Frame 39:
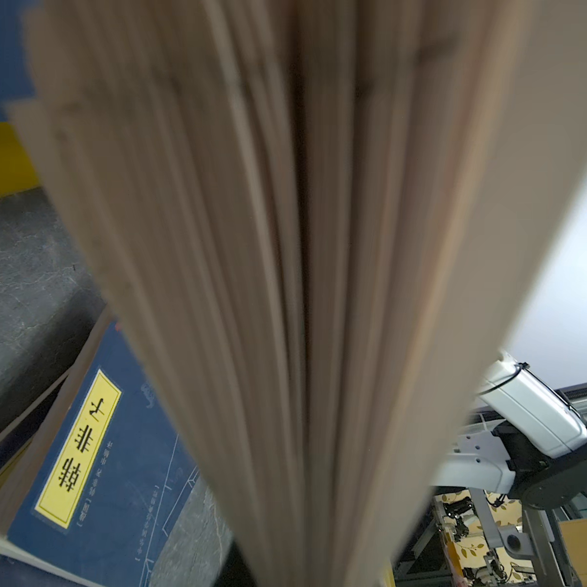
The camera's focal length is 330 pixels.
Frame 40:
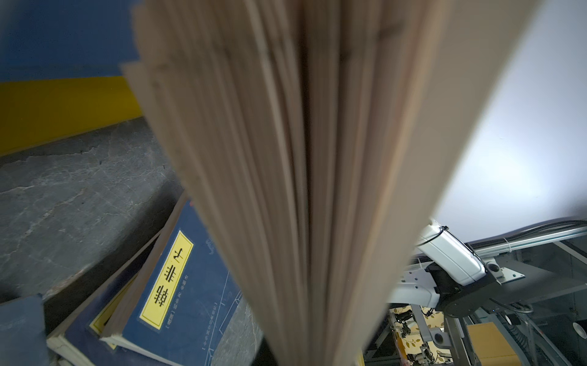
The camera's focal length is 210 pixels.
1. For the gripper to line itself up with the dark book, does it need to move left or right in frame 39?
left
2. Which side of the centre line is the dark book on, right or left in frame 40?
left
